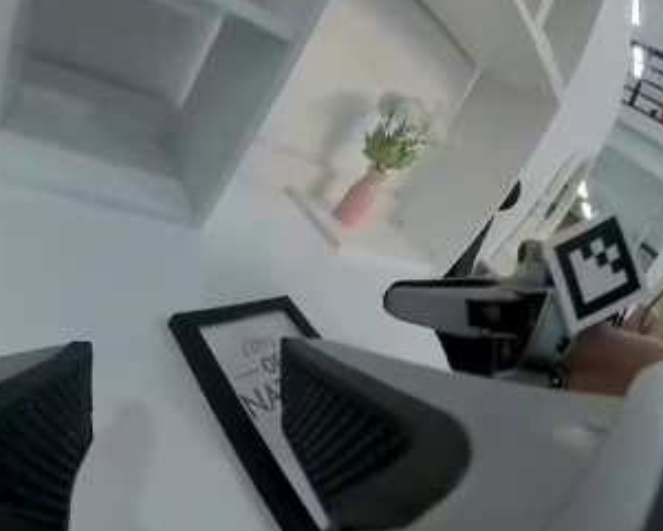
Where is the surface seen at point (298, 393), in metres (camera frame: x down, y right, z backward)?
(0.039, -0.008, -0.104)

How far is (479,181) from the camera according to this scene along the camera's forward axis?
0.861m

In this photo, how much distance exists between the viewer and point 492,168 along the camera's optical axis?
2.753ft

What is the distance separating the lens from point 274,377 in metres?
0.281

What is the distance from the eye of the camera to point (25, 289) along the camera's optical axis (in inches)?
6.78

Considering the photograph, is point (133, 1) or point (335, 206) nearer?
point (133, 1)

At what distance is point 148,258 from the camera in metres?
0.290

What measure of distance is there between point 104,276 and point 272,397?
169mm

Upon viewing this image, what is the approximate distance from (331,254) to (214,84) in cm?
34.1

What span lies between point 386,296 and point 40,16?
0.536m

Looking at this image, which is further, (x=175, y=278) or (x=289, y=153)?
(x=289, y=153)

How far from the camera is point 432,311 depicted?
0.917 ft

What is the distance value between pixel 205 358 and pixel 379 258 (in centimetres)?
51.7

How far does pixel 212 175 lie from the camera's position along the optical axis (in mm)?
364

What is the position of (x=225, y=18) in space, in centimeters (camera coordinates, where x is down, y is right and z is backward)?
(-35.9, -13.0, -38.6)

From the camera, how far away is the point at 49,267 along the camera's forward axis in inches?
7.82

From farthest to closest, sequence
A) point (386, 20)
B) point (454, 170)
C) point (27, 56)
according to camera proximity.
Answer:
point (454, 170), point (386, 20), point (27, 56)

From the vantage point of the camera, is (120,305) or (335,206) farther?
(335,206)

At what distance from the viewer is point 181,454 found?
18.9cm

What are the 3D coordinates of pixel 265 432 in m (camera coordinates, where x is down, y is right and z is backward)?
(0.120, -0.039, -0.236)

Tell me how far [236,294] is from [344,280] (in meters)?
0.234

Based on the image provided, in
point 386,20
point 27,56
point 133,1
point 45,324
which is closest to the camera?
point 45,324

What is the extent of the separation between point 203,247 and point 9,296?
0.224m
